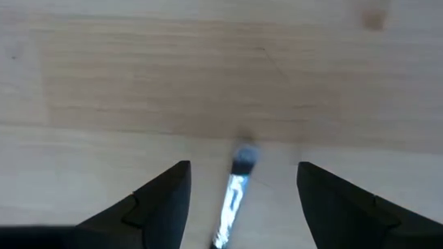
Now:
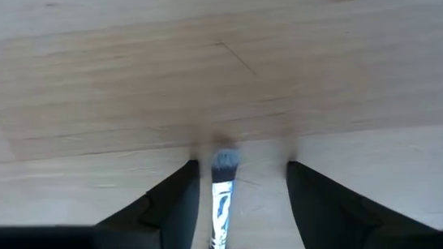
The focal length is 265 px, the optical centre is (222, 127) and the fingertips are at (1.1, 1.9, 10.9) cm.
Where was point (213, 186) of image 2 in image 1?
[230, 179]
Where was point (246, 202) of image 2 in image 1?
[255, 200]
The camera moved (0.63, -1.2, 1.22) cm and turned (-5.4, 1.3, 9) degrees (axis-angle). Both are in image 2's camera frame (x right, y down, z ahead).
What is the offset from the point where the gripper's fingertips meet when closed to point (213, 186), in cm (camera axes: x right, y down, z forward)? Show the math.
In image 1: (230, 179)
Lens distortion: small
Corrected for the turn = (230, 179) rotated by (5.4, -1.3, -9) degrees = (230, 152)
Parallax in y = 152 - 186 = -34 px
Pixels from centre = 152 - 127 = 25 px
Depth = (focal length * move down - pixels from centre * move ahead) / parallax = (265 * (-1.2) - 25 * 1.22) / (-34) = (-318 - 30.5) / (-34) = -348.5 / (-34) = 10.2 cm
Right of the camera = (x - centre x) * depth / focal length = (213 - 222) * 10.2 / 265 = -0.3 cm
Down from the camera = (y - centre y) * depth / focal length = (186 - 127) * 10.2 / 265 = 2.3 cm
From the fingertips = (right, down, depth) - fingertips = (-0.3, 2.3, 10.2) - (1.1, 1.9, 10.9) = (-1.4, 0.4, -0.7) cm
Between the fingers? yes
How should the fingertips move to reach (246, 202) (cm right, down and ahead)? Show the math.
In image 1: (255, 200)
Lens distortion: small
Corrected for the turn = (255, 200) rotated by (5.4, -1.3, -9) degrees = (257, 168)
Parallax in y = 168 - 202 = -34 px
Pixels from centre = 168 - 127 = 41 px
Depth = (focal length * move down - pixels from centre * move ahead) / parallax = (265 * (-1.2) - 41 * 1.22) / (-34) = (-318 - 50.02) / (-34) = -368.02 / (-34) = 10.8 cm
Right of the camera = (x - centre x) * depth / focal length = (246 - 222) * 10.8 / 265 = 1.0 cm
Down from the camera = (y - centre y) * depth / focal length = (202 - 127) * 10.8 / 265 = 3.1 cm
From the fingertips = (right, down, depth) - fingertips = (1.0, 3.1, 10.8) - (1.1, 1.9, 10.9) = (-0.1, 1.2, -0.1) cm
Between the fingers? maybe
